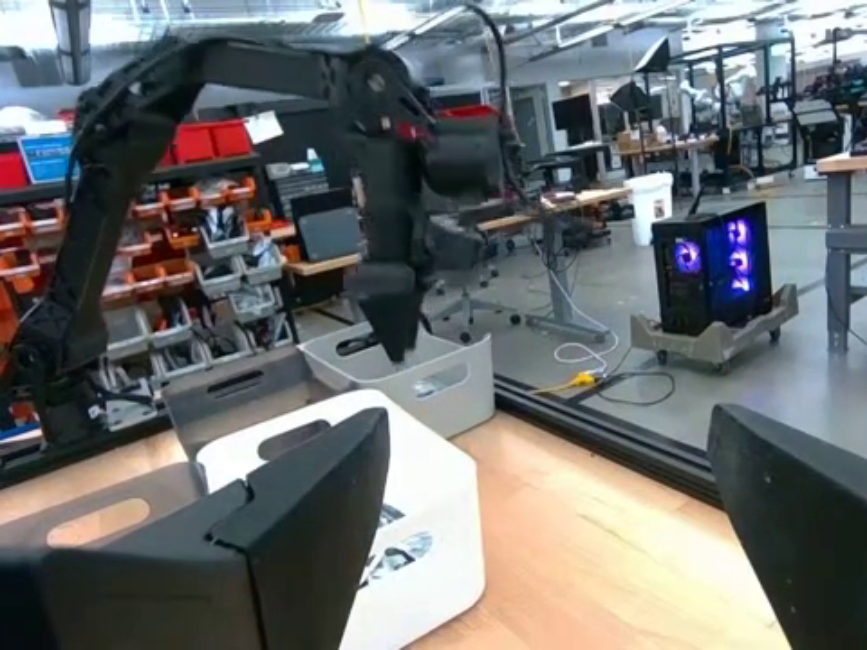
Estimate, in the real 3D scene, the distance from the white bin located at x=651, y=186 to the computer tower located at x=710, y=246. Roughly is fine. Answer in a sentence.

The white bin located at x=651, y=186 and the computer tower located at x=710, y=246 sit about 1.6m from each other.

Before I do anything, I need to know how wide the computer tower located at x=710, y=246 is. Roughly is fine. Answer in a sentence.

Side to side, the width of the computer tower located at x=710, y=246 is about 0.5m.

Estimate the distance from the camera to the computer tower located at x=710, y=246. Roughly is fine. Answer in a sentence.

The distance between the lens and the computer tower located at x=710, y=246 is 2.5m.

